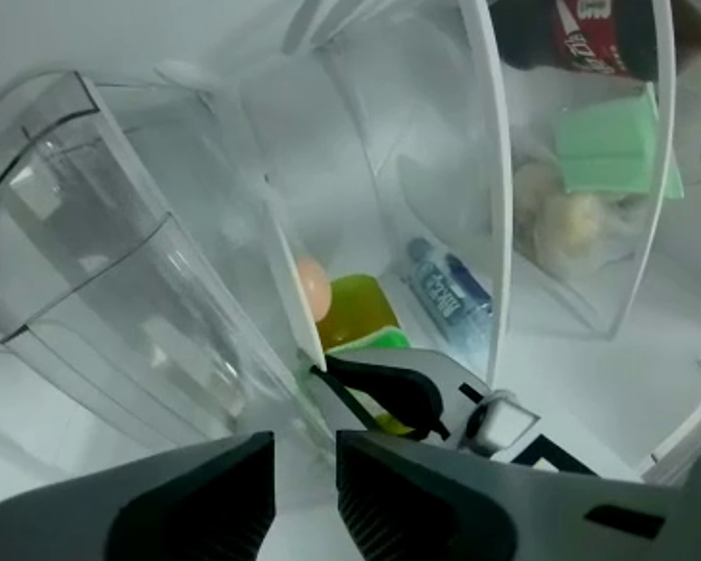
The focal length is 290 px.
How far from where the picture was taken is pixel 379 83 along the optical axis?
1.137ft

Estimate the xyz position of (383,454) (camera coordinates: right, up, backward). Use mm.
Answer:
(10, -48, -73)

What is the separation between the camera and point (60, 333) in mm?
99

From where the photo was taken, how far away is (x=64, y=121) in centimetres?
6.5

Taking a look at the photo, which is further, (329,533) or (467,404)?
(329,533)

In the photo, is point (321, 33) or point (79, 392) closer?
point (79, 392)

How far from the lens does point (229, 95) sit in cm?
30.1

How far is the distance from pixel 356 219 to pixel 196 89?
0.940ft

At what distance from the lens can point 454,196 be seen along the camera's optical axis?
47.1cm

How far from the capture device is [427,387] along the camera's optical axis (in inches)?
6.75

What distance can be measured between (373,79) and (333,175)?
141 millimetres

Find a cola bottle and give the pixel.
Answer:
[602,22]

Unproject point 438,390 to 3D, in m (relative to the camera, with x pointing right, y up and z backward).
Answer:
(0.054, -0.066, -0.168)

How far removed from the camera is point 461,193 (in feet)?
1.545

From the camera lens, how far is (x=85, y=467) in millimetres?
124

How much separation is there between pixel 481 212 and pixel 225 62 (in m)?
0.453

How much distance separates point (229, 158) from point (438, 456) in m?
0.387

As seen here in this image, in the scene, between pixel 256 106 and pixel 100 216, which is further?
pixel 256 106
